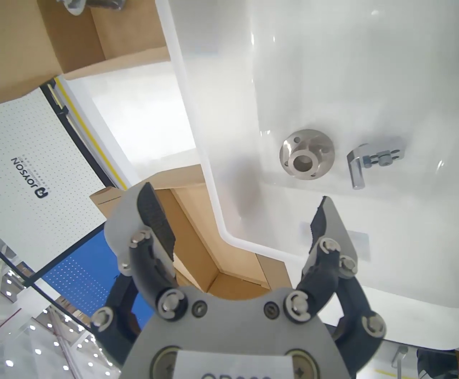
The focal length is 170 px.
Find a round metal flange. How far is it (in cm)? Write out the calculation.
Position in the image: (306, 154)
Edge pixels: (307, 129), (307, 179)
Size in the image = 179 - 129 = 50 px
True size ~ 5.3 cm
Distance from the camera = focal length * true size / size in the image = 170 * 5.3 / 50 = 18.0 cm
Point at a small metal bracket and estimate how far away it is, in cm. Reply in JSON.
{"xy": [373, 158], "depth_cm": 14.4}
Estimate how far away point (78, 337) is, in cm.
315.2
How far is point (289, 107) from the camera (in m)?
0.16
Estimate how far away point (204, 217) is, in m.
0.33
